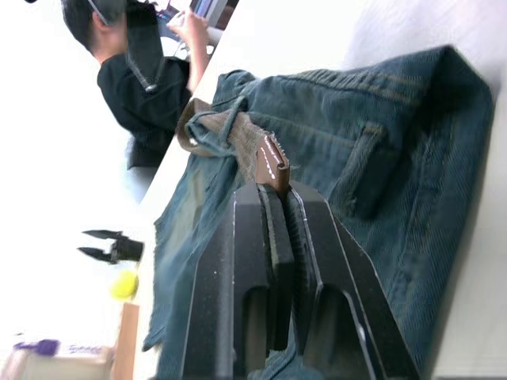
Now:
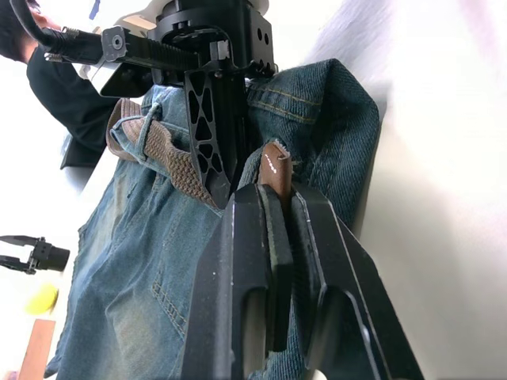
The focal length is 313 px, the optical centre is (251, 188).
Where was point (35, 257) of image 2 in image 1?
[118, 249]
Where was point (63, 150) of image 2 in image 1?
[127, 152]
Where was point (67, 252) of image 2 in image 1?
[140, 244]
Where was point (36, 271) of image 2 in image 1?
[118, 261]
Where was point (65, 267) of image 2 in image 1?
[141, 257]
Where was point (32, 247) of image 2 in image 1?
[114, 240]
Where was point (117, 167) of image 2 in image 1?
[189, 163]
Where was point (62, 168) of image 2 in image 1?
[129, 168]
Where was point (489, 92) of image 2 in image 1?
out of view
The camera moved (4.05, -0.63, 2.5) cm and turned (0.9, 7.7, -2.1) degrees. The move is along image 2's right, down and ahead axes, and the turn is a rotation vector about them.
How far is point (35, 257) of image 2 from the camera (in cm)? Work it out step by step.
Match in image 1: (118, 249)
Lens distortion: small
With the camera's turn undone = (118, 249) rotated by (-0.9, -7.7, 2.1) degrees = (62, 253)
Parallax in x = 62 - 35 = 27 px
Pixels from centre = 62 - 251 = -189 px
Depth = (focal length × move right - pixels from centre × move ahead) / parallax = (313 × 4.05 - (-189) × 2.5) / 27 = (1267.65 - (-472.5)) / 27 = 1740.15 / 27 = 64.5 cm
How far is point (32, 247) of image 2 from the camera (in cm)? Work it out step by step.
Match in image 1: (114, 240)
Lens distortion: small
With the camera's turn undone = (114, 240) rotated by (-0.9, -7.7, 2.1) degrees = (58, 243)
Parallax in x = 58 - 32 = 26 px
Pixels from centre = 58 - 251 = -193 px
Depth = (focal length × move right - pixels from centre × move ahead) / parallax = (313 × 4.05 - (-193) × 2.5) / 26 = (1267.65 - (-482.5)) / 26 = 1750.15 / 26 = 67.3 cm
